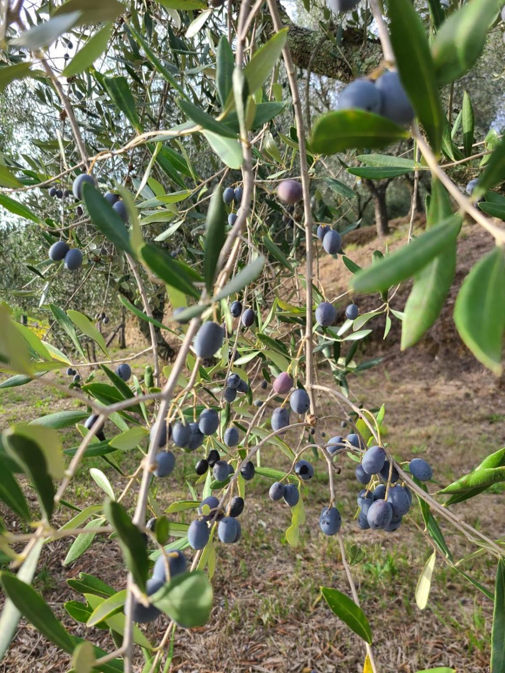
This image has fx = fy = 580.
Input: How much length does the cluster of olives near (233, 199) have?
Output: 3.7 centimetres
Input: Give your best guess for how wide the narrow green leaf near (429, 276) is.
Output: 1.2 centimetres
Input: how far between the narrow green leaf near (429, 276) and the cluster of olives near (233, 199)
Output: 38.1 centimetres
